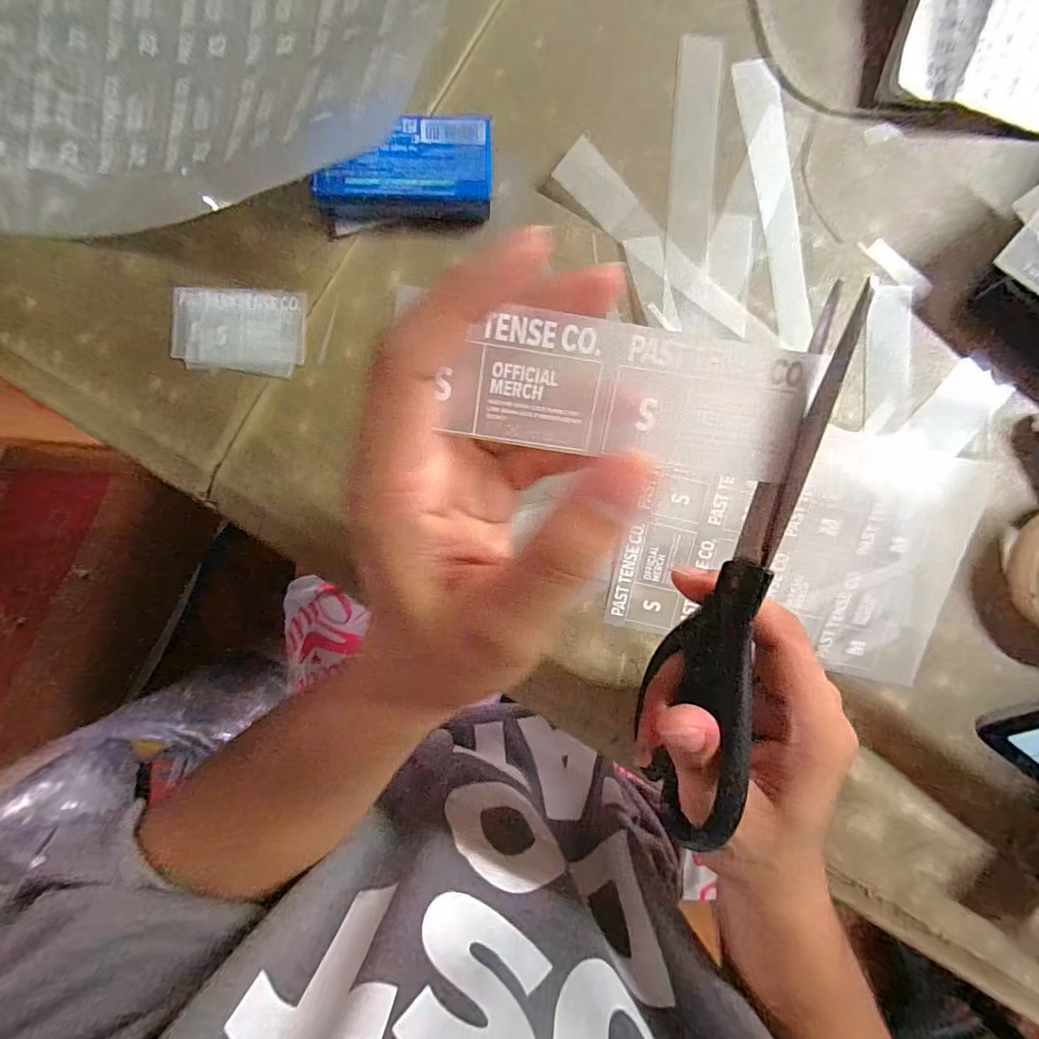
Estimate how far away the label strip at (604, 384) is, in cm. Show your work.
Opposite edges: (446, 367), (797, 425)
True size ≈ 10.3 cm
Size in the image = sqrt((797 - 446)^2 + (425 - 367)^2) = 356 px
Focal length ≈ 490 px
Distance from the camera = focal length * true size / size in the image = 490 * 10.3 / 356 = 14.2 cm
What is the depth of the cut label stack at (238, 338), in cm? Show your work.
Opposite edges: (171, 328), (305, 338)
True size ≈ 7.0 cm
Size in the image = sqrt((305 - 171)^2 + (338 - 328)^2) = 134 px
Distance from the camera = focal length * true size / size in the image = 490 * 7.0 / 134 = 25.6 cm
